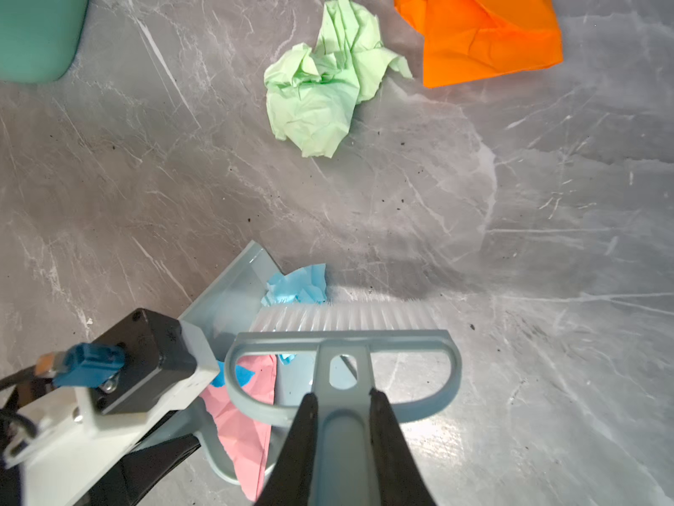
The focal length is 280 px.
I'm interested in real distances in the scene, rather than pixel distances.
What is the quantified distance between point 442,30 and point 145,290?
0.302 m

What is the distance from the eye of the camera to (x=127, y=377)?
0.118m

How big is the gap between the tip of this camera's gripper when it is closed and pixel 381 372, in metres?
0.108

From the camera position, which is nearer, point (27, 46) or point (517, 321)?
point (517, 321)

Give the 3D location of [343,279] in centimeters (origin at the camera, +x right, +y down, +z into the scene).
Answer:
(0.5, 1.8, 20.5)

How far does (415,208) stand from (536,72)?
10.6cm

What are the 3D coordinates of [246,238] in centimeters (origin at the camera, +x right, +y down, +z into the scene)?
(-7.3, -1.1, 23.0)

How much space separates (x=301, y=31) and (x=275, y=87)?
57 millimetres

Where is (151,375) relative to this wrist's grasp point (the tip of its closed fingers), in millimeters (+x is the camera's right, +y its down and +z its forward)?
(-75, -2, 21)

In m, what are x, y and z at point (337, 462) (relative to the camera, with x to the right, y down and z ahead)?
(0.000, 0.045, 0.067)

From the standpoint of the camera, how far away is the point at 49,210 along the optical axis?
304 millimetres

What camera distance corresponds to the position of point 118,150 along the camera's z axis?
0.276 meters

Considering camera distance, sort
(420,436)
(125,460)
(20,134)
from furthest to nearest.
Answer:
(20,134)
(420,436)
(125,460)

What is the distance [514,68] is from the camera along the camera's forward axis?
163mm

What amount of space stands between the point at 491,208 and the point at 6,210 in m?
0.491

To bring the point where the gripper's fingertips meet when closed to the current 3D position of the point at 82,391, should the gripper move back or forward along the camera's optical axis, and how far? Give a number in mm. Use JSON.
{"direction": "forward", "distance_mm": 20}

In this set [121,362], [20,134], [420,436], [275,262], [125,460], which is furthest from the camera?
[20,134]

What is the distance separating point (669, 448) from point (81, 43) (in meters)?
0.554

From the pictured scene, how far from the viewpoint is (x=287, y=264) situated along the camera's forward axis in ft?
0.718

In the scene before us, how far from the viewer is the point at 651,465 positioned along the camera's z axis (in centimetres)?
15.1

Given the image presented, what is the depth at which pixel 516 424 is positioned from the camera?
171mm

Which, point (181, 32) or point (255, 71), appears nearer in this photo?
point (255, 71)

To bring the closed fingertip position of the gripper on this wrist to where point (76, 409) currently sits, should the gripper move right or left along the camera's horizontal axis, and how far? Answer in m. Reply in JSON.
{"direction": "left", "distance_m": 0.104}

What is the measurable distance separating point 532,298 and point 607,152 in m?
0.089

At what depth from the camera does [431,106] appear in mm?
188

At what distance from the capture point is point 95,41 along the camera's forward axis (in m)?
0.290
